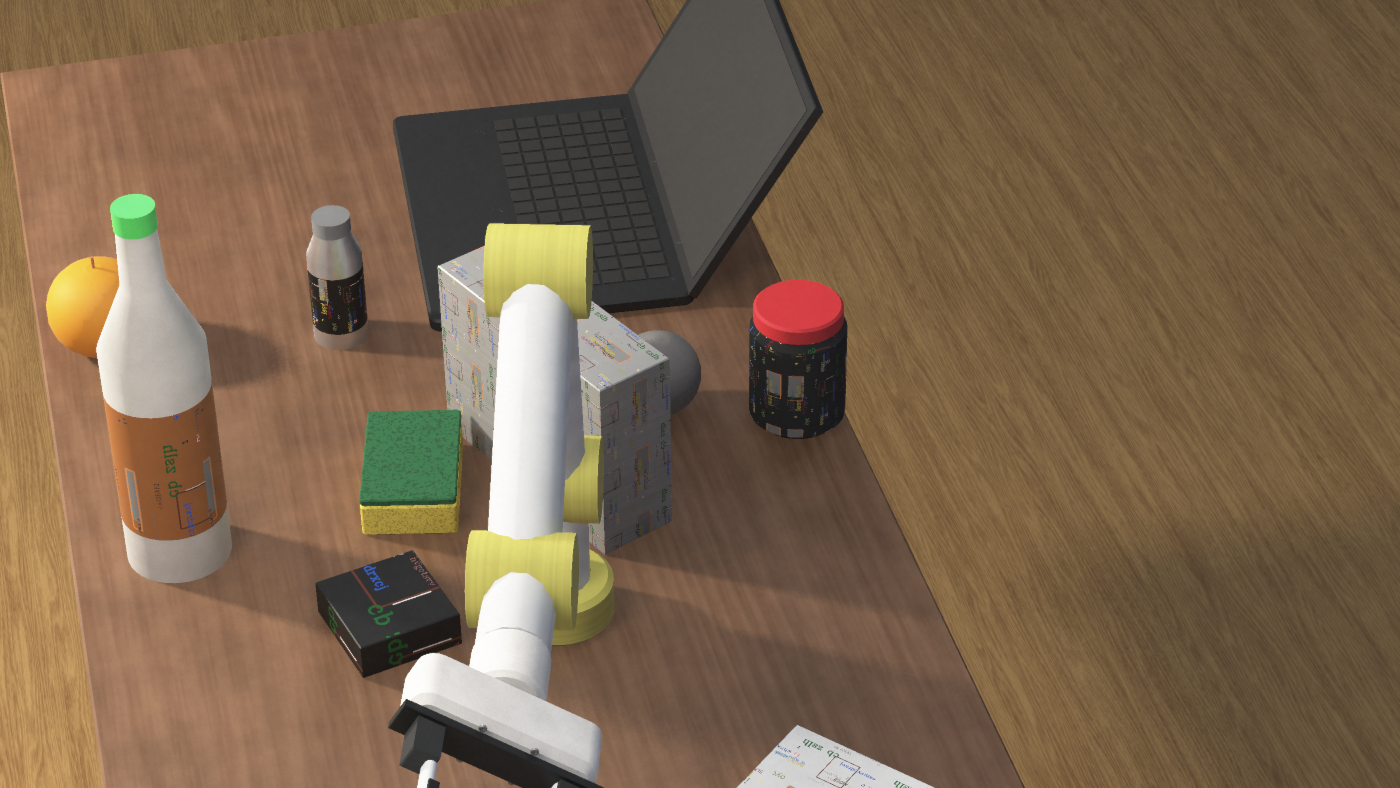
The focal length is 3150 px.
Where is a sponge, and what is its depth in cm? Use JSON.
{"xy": [411, 472], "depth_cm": 232.1}
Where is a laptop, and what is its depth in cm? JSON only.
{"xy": [624, 159], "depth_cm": 269.8}
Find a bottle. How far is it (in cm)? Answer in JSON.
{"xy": [160, 413], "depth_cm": 218.2}
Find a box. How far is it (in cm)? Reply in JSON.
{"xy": [388, 613], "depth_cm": 220.2}
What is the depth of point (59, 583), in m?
3.65
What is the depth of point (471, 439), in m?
2.40
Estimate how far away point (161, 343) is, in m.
2.16
